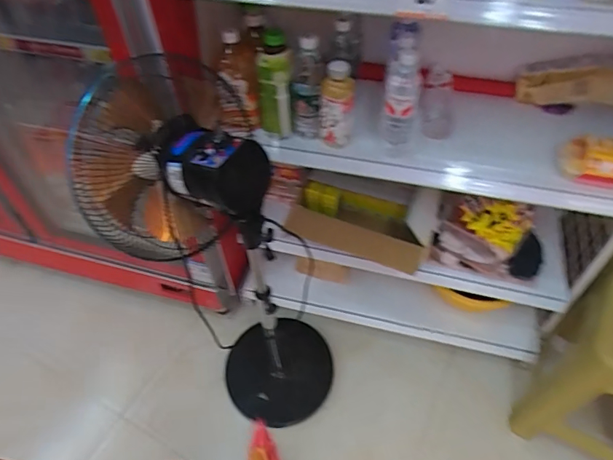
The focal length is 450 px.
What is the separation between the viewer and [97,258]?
1372mm

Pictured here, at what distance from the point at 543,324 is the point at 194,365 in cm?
100.7

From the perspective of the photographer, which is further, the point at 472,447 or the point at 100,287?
the point at 100,287

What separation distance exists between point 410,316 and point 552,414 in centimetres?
40.1

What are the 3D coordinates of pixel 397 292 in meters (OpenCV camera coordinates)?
(0.250, 0.171, 1.242)

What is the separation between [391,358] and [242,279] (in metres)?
0.49

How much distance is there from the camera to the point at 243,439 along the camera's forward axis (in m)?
1.25

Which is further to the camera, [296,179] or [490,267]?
[296,179]

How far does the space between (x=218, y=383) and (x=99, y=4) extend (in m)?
1.03

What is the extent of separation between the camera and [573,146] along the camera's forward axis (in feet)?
2.85

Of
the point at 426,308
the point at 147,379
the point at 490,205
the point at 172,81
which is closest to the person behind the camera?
the point at 172,81

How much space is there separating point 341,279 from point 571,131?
663 millimetres

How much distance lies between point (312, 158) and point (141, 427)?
936 millimetres

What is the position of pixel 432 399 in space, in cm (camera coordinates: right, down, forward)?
(34.2, 46.3, 123.4)

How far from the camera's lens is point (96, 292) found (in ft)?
5.11

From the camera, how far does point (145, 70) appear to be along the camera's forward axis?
2.466 feet

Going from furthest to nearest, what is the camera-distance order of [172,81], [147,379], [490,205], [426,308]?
[147,379]
[426,308]
[490,205]
[172,81]

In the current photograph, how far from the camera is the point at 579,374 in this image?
37.41 inches

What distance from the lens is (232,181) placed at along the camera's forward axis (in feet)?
2.20

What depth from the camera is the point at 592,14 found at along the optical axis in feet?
2.08

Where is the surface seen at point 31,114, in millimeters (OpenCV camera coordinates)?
(-808, -339, 1333)

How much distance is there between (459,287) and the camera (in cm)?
116.4

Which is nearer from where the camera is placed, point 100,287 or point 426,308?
point 426,308
